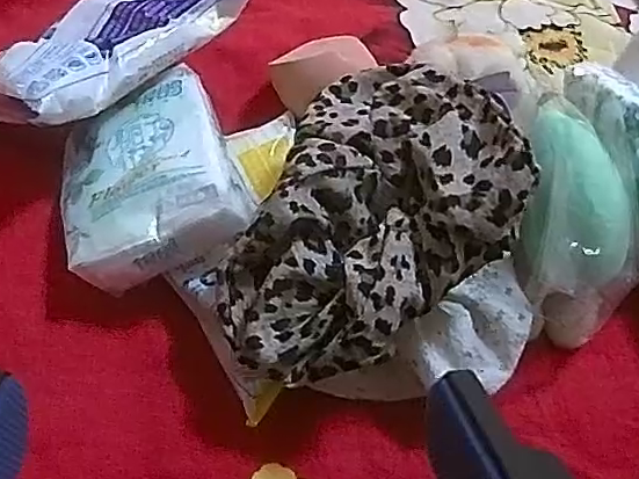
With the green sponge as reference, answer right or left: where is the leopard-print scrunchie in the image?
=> left
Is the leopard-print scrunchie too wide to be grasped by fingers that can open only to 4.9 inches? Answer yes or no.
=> no
